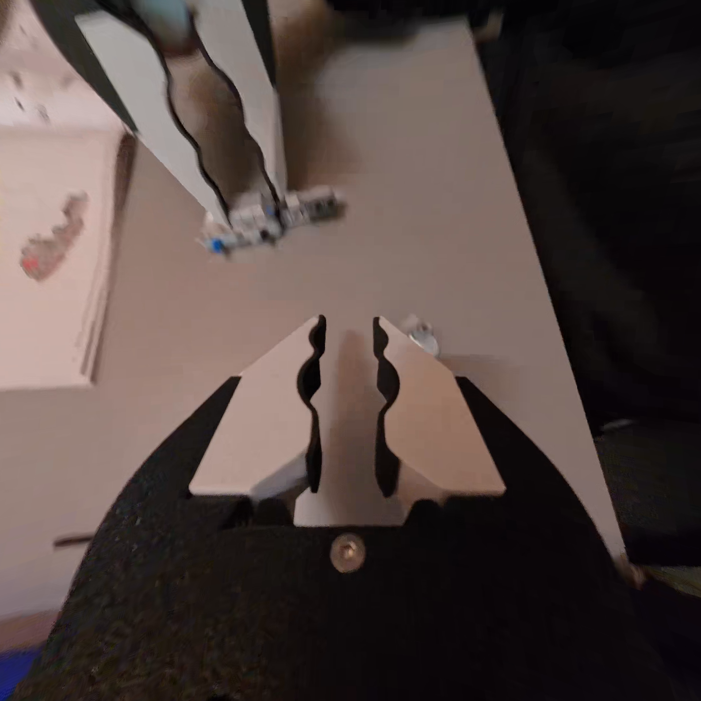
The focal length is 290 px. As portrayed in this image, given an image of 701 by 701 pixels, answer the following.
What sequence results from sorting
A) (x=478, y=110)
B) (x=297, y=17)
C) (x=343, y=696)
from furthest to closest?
(x=297, y=17), (x=478, y=110), (x=343, y=696)

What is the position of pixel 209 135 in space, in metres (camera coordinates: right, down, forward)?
(-0.110, -0.168, 0.229)

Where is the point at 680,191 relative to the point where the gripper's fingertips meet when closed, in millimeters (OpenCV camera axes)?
(172, -68, 1)

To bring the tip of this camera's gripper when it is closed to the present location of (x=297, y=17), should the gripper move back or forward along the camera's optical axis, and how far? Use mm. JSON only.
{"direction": "forward", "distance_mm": 105}

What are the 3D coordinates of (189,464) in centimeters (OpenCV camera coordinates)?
(-3.7, 2.7, 6.8)

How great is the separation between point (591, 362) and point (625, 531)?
11.1cm

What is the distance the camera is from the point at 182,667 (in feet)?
0.127

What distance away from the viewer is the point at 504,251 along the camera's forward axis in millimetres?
203

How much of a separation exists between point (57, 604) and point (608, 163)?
402mm

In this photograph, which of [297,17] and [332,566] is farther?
[297,17]

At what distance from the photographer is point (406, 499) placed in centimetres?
7.2

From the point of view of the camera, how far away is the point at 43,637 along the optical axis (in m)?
0.156

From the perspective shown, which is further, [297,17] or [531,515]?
[297,17]

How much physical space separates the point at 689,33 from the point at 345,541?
0.918 ft

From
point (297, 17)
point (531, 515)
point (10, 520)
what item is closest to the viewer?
point (531, 515)

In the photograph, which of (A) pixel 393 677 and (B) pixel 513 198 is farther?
(B) pixel 513 198

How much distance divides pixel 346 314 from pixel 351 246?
0.167ft

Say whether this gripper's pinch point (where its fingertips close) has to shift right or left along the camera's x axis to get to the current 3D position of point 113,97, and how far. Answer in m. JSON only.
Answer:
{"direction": "left", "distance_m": 0.115}

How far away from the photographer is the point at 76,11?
0.409 ft

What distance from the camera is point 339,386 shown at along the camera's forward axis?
183 mm

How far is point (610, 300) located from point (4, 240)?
41.1 centimetres

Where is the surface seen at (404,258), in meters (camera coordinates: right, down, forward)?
(0.037, -0.063, 0.203)

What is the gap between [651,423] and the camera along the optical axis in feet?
0.676

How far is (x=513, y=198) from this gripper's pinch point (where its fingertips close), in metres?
0.162

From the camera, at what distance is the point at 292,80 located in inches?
9.51

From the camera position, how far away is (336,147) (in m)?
0.226

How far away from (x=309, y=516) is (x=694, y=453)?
0.258 m
